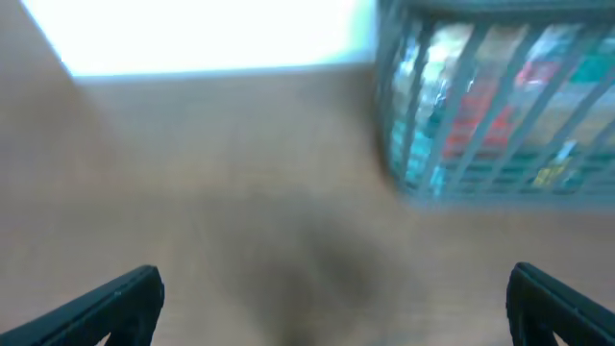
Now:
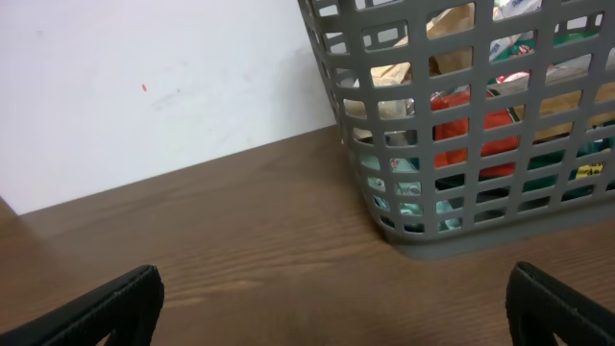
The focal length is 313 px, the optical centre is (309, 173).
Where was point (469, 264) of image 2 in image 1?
[440, 217]
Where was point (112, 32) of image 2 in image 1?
out of view
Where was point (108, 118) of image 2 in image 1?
[164, 9]
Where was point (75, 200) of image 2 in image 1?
[125, 77]
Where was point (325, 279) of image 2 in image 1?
[338, 201]
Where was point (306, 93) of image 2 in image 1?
[352, 27]
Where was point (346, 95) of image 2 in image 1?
[396, 93]
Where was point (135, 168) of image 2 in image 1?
[182, 61]
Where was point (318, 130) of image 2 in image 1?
[353, 64]
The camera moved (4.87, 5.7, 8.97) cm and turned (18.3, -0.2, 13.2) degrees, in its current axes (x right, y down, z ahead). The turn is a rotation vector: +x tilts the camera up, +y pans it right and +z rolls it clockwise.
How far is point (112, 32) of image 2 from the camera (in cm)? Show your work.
Match in image 1: out of view, so can't triangulate
Estimated depth ≈ 50.2 cm
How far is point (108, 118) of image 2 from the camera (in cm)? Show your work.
Match in image 1: (164, 9)
Lens distortion: small
With the camera's turn undone = (164, 9) rotated by (-18.3, 0.2, -13.2) degrees = (158, 153)
Disparity in x = 158 - 108 = 50 px
Pixels from centre = 158 - 309 = -151 px
Depth = (focal length × move right - pixels from centre × move ahead) / disparity = (313 × 4.87 - (-151) × 8.97) / 50 = (1524.31 - (-1354.47)) / 50 = 2878.78 / 50 = 57.6 cm
